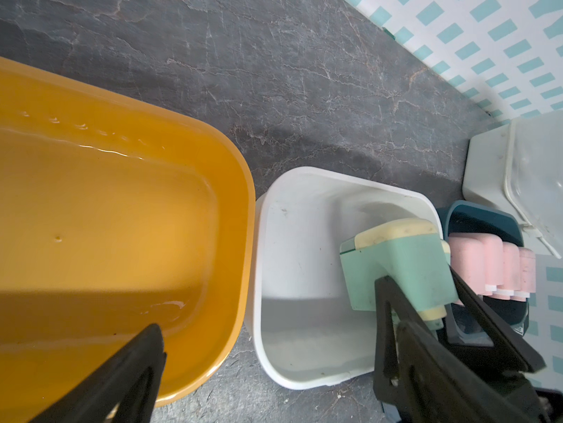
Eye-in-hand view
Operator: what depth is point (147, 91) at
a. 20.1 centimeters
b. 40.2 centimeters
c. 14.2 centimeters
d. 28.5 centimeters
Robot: a
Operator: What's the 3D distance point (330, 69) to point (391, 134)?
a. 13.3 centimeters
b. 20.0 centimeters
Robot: a
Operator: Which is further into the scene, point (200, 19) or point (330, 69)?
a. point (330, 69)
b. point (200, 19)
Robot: a
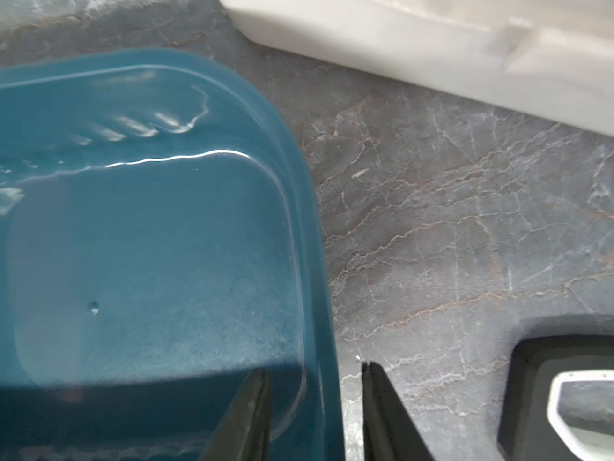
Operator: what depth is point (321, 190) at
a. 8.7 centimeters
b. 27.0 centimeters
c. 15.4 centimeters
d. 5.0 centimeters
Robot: c
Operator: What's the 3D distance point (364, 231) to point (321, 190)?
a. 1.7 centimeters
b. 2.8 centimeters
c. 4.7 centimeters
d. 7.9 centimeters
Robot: b
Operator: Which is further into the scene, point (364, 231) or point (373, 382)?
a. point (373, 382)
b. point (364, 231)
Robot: b
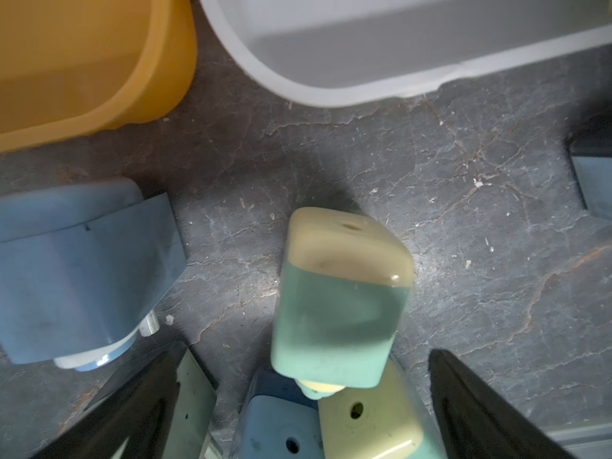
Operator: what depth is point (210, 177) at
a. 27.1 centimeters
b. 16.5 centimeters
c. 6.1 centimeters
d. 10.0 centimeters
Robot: b
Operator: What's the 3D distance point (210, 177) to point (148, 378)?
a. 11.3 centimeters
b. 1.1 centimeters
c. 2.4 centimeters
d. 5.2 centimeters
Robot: a
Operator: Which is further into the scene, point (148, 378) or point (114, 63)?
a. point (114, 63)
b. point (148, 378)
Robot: a
